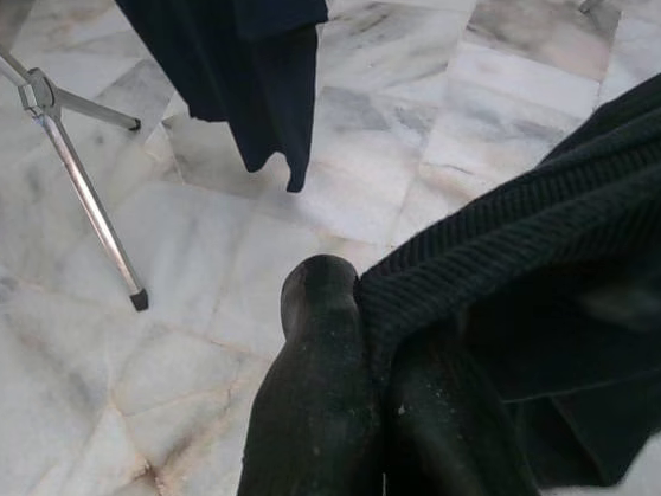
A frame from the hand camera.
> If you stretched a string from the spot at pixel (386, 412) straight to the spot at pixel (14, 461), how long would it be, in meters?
Straight line: 0.90 meters.
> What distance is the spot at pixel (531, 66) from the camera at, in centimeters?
About 101 centimeters from the camera.
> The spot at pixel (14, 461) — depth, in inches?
29 inches.
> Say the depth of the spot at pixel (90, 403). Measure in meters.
It's 0.76 meters away.
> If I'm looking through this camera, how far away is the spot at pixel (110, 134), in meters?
Around 1.05 meters.
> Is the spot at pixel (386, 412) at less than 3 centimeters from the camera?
no
